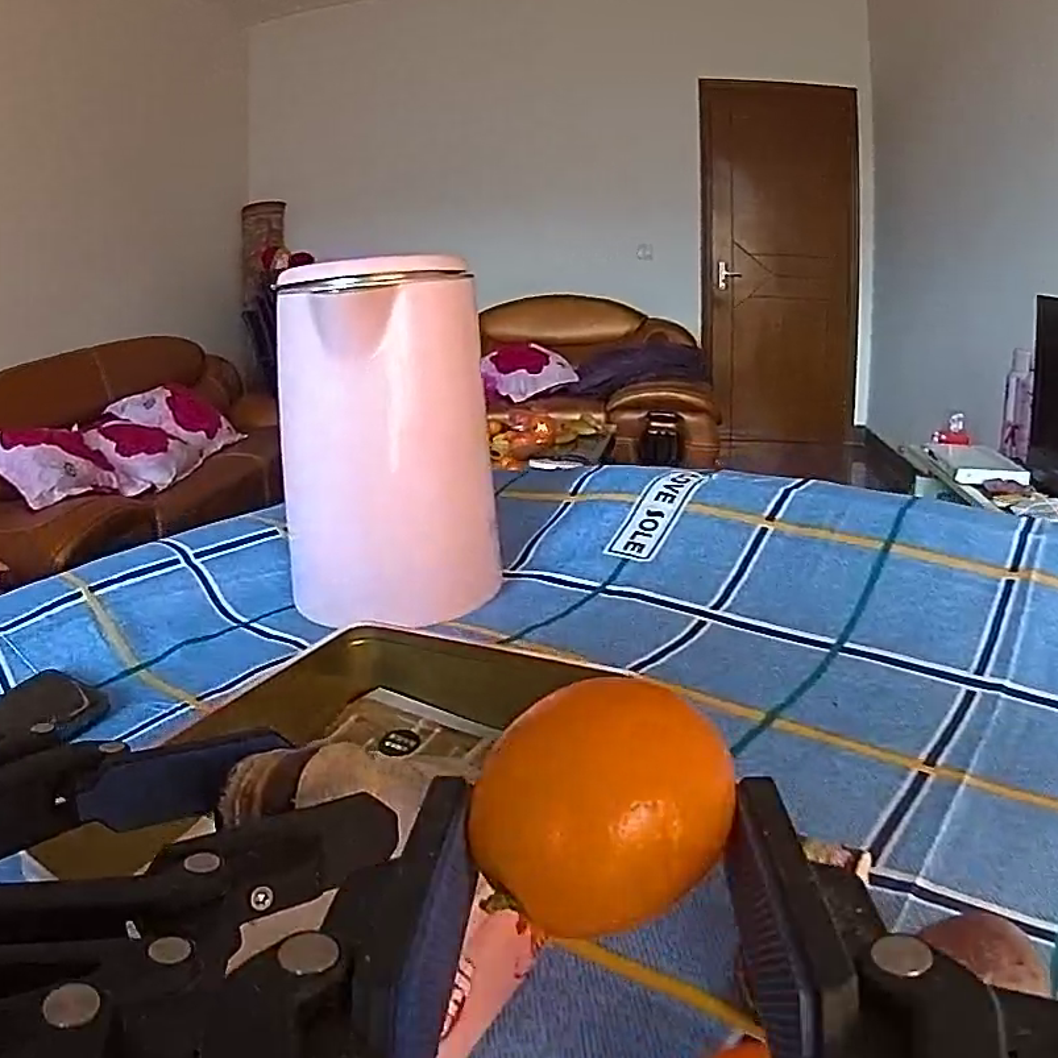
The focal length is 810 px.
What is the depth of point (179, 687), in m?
0.392
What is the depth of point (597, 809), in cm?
10.0
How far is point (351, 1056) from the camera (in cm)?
6.6
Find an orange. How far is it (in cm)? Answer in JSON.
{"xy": [604, 791], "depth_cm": 10.1}
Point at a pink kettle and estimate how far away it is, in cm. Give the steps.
Pixel: (391, 518)
Edge pixels: (282, 450), (486, 434)
Size in the image = √((486 − 282)² + (450 − 434)²) = 205 px
True size ≈ 12.3 cm
Depth = focal length × true size ÷ size in the image = 810 × 12.3 ÷ 205 = 48.6 cm
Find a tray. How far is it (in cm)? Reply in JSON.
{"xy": [488, 684], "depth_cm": 34.9}
